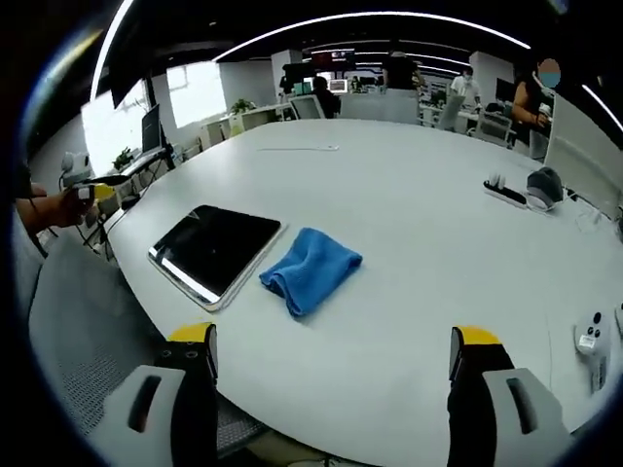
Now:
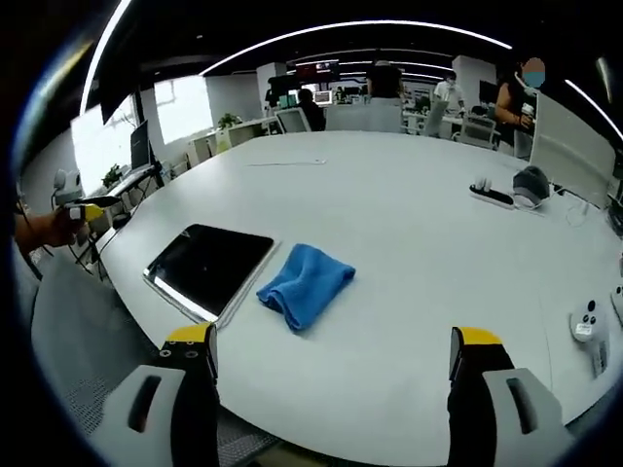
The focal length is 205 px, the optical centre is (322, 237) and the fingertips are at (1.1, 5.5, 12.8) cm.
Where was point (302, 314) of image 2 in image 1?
[303, 300]
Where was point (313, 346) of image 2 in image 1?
[314, 335]
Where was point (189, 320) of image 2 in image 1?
[191, 302]
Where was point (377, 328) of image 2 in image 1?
[380, 320]
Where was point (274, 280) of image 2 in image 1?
[278, 263]
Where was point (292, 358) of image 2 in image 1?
[291, 345]
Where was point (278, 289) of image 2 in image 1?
[281, 272]
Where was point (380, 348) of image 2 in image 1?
[382, 341]
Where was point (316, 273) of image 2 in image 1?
[322, 259]
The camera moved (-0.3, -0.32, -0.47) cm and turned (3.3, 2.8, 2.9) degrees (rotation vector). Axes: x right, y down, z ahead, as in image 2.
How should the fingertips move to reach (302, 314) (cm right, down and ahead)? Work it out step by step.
Match in image 1: (303, 300)
Lens distortion: small
Without the rotation = (303, 300) rotated by (-3.3, -2.8, -2.9) degrees = (296, 315)
Shift in x = 296 - 302 = -6 px, too small to triangulate
Estimated depth ≈ 18.7 cm
Right of the camera ≈ -1.9 cm
Down from the camera ≈ 7.5 cm
Offset = (right, down, depth) - fingertips = (-1.9, 7.5, 18.7) - (1.1, 5.5, 12.8) = (-3.0, 2.0, 5.9) cm
Between the fingers? no
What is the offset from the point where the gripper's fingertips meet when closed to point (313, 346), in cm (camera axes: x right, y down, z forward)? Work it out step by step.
Match in image 1: (314, 335)
Lens distortion: small
Without the rotation = (314, 335) rotated by (-3.3, -2.8, -2.9) degrees = (309, 351)
Shift in y = 351 - 346 = 5 px, too small to triangulate
Estimated depth ≈ 17.2 cm
Right of the camera ≈ -0.8 cm
Down from the camera ≈ 10.3 cm
Offset = (right, down, depth) - fingertips = (-0.8, 10.3, 17.2) - (1.1, 5.5, 12.8) = (-1.9, 4.8, 4.4) cm
Between the fingers? no
